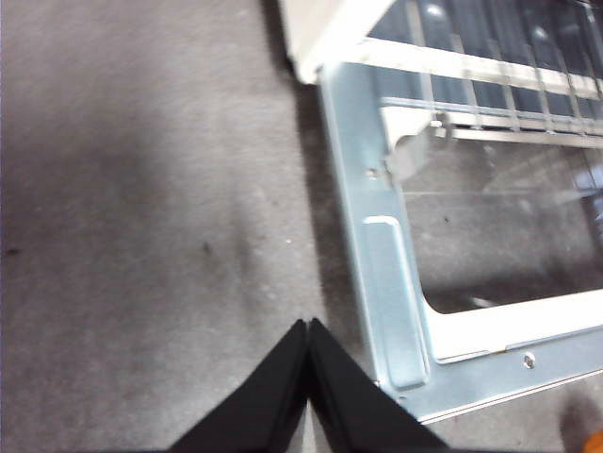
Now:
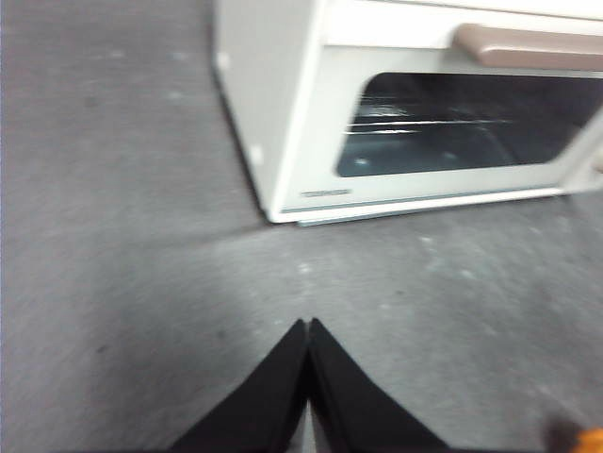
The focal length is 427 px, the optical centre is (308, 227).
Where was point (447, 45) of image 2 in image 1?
out of view
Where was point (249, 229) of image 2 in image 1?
[260, 89]
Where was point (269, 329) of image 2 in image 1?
[276, 251]
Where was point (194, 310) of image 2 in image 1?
[169, 206]
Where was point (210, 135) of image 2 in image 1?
out of view
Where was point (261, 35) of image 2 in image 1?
out of view
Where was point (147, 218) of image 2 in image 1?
[99, 35]
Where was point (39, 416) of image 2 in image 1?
out of view
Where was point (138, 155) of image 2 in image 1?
out of view
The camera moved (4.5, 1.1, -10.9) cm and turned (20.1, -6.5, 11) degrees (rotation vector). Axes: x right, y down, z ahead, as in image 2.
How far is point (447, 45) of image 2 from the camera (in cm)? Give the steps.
Match in image 1: out of view, so can't triangulate
Depth ≈ 24.2 cm
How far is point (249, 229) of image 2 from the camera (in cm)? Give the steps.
Match in image 1: (260, 89)
Lens distortion: small
Without the rotation = (260, 89) rotated by (-20.1, 6.5, -11) degrees = (300, 249)
Parallax in x = 300 − 249 = 51 px
Pixels from centre = 300 − 308 = -8 px
Depth = (focal length × move right − pixels from centre × move ahead) ÷ parallax = (427 × 4.5 − (-8) × (-10.9)) ÷ 51 = (1921.5 − 87.2) ÷ 51 = 1834.3 ÷ 51 = 36.0 cm
